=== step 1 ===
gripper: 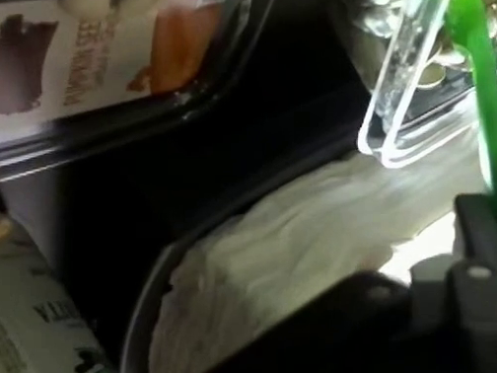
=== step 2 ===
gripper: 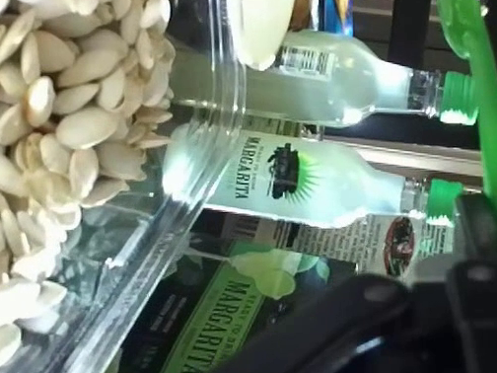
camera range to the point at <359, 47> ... 35.2cm.
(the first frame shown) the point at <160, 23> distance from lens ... 23.3cm.
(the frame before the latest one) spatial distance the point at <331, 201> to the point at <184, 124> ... 8.0cm.
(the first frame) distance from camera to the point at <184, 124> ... 28.6cm.
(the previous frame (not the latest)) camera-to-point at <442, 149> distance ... 35.2cm.
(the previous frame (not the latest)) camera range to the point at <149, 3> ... 22.2cm.
